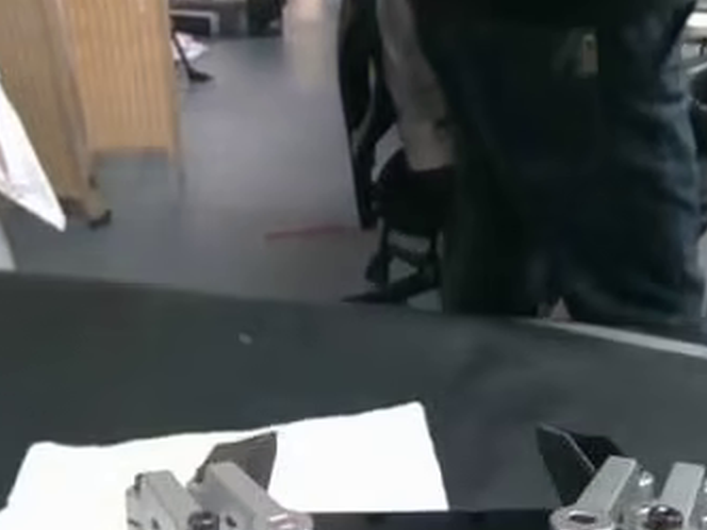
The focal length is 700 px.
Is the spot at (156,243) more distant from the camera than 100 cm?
Yes
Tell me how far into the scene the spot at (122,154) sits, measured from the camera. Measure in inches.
Roughly 101.4 in.
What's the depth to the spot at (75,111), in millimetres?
It's roughly 2072 mm from the lens.
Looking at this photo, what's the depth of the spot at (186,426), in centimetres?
Depth: 30.8 cm.
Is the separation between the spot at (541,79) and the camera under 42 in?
Yes
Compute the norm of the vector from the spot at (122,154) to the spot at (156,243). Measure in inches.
Straight line: 22.6 in.
